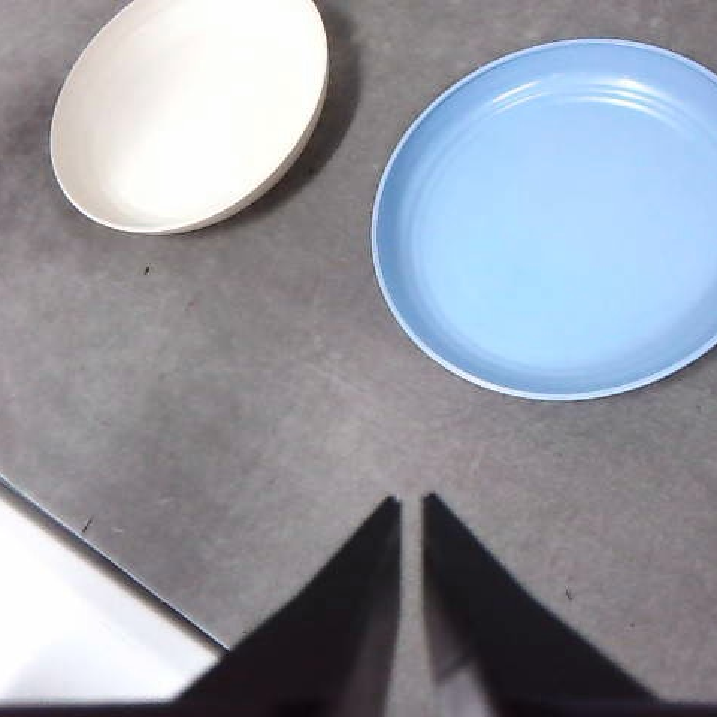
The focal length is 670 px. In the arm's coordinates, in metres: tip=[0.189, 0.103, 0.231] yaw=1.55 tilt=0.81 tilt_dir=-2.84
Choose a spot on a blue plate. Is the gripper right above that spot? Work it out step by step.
Blue plate: at (580, 217)
Spot straight below the gripper: (551, 590)
Error right in the image ≈ 0.029 m
Error up in the image ≈ 0.186 m
Image right, in the arm's axes = (cos(yaw), sin(yaw)) = (cos(1.55), sin(1.55)) = (0.021, 1.000)
Image up, in the arm's axes = (-sin(yaw), cos(yaw)) = (-1.000, 0.021)
Move = error right * image right + error up * image up = 0.029 * (0.021, 1.000) + 0.186 * (-1.000, 0.021) = (-0.185, 0.033) m
Goal = tip + move = (0.189, 0.103) + (-0.185, 0.033) = (0.004, 0.136) m
Length of the move = sqrt((-0.185)^2 + 0.033^2) = 0.188 m
Lined up (within 0.02 m)? 0.188 >= 0.02, so no
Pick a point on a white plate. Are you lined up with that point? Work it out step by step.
White plate: at (191, 109)
Spot straight below the gripper: (551, 590)
Error right in the image ≈ -0.213 m
Error up in the image ≈ 0.303 m
Image right, in the arm's axes = (cos(yaw), sin(yaw)) = (cos(1.55), sin(1.55)) = (0.021, 1.000)
Image up, in the arm's axes = (-sin(yaw), cos(yaw)) = (-1.000, 0.021)
Move = error right * image right + error up * image up = -0.213 * (0.021, 1.000) + 0.303 * (-1.000, 0.021) = (-0.307, -0.207) m
Goal = tip + move = (0.189, 0.103) + (-0.307, -0.207) = (-0.118, -0.104) m
Length of the move = sqrt((-0.307)^2 + (-0.207)^2) = 0.370 m
Lined up (within 0.02 m)? 0.370 >= 0.02, so no
